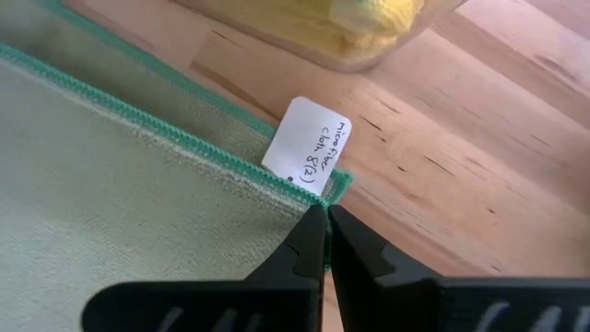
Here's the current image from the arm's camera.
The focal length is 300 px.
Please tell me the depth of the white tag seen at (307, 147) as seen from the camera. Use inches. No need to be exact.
7 in
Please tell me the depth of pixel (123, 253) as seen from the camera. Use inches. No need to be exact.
6 in
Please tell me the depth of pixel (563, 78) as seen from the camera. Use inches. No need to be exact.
7 in
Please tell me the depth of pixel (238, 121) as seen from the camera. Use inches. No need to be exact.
6 in
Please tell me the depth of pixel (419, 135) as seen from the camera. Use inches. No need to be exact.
7 in
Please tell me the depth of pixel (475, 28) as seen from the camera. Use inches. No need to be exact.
7 in
